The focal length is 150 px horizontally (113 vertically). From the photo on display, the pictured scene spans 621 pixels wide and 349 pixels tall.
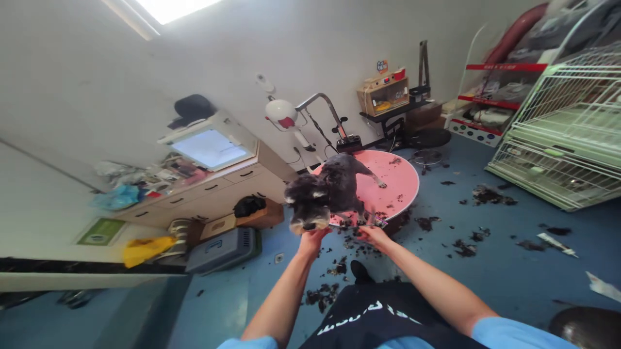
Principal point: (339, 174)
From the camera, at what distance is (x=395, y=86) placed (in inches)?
55.27

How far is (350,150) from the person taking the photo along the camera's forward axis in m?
1.115

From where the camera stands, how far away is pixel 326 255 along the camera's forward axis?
141.6 centimetres

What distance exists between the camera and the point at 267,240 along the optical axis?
5.878ft

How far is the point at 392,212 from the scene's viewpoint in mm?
729

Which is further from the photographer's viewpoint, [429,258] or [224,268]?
[224,268]

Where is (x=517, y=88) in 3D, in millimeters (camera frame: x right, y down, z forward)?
(1396, -897, 1203)

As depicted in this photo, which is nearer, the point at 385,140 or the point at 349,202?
the point at 349,202

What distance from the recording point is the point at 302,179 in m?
0.381

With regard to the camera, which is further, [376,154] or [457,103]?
[457,103]

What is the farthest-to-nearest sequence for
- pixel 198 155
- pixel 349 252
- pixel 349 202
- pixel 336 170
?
1. pixel 198 155
2. pixel 349 252
3. pixel 336 170
4. pixel 349 202

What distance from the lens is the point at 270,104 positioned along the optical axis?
1.158 metres

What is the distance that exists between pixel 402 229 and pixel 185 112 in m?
2.266

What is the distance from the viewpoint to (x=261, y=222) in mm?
1820

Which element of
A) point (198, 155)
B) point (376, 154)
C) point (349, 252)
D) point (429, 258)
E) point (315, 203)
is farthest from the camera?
point (198, 155)

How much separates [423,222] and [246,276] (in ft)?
6.595

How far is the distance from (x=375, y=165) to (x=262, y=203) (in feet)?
4.768

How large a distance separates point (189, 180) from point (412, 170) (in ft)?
6.957

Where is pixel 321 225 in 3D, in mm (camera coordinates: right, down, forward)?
(-40, 148, 342)

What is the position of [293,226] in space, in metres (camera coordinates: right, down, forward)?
(-0.101, 0.151, 0.342)

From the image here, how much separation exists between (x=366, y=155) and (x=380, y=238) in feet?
2.503

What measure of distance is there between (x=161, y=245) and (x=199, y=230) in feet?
1.327

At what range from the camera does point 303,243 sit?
1.356 feet
